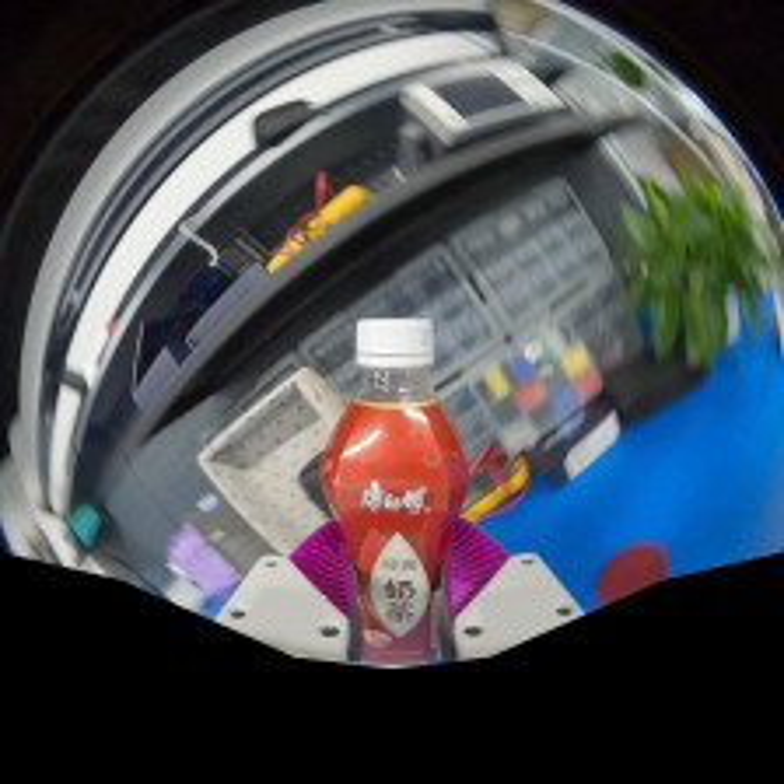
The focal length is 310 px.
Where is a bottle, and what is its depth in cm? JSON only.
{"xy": [393, 474], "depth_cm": 9.5}
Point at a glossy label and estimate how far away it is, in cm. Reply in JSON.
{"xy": [393, 561], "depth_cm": 10.3}
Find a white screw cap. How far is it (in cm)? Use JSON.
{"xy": [397, 344], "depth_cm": 10.1}
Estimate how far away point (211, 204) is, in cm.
36.8
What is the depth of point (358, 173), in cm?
52.5
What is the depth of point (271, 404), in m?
0.426
